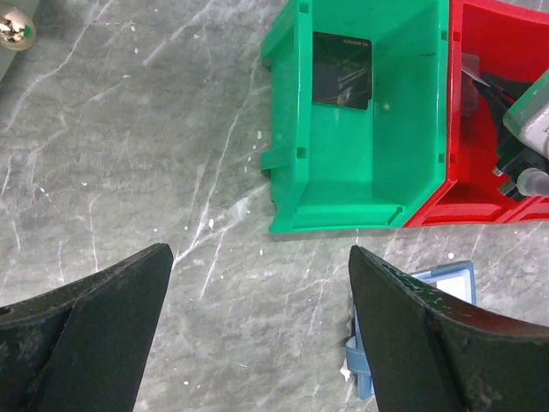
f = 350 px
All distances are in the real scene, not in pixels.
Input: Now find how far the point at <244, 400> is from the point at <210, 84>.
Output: 10.4 inches
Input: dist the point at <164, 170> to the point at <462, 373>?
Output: 9.4 inches
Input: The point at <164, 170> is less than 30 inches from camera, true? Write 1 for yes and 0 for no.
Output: 1
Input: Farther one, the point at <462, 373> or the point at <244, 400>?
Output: The point at <244, 400>
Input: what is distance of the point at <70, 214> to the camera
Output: 9.6 inches
